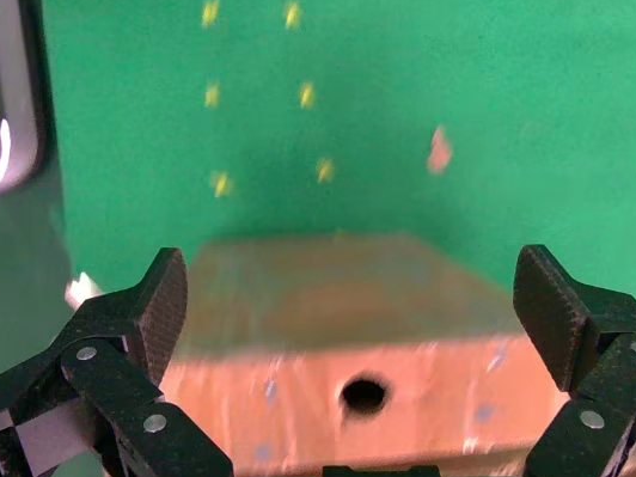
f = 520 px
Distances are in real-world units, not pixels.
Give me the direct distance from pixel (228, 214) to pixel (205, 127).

roughly 0.075 m

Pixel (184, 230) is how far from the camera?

roughly 0.443 m

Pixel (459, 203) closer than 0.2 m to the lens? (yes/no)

no

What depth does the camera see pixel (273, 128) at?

roughly 0.429 m

